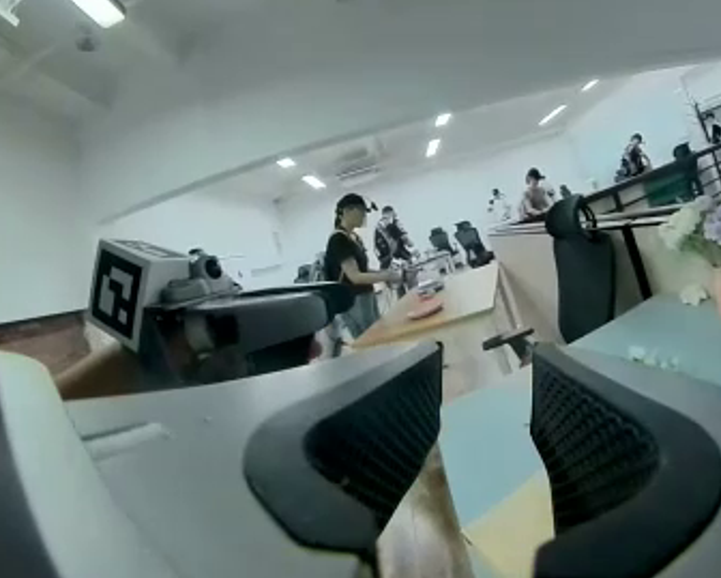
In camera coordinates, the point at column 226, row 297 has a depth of 0.9 feet.
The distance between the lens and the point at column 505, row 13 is 6.4 feet.
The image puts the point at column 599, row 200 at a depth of 7.8 feet.
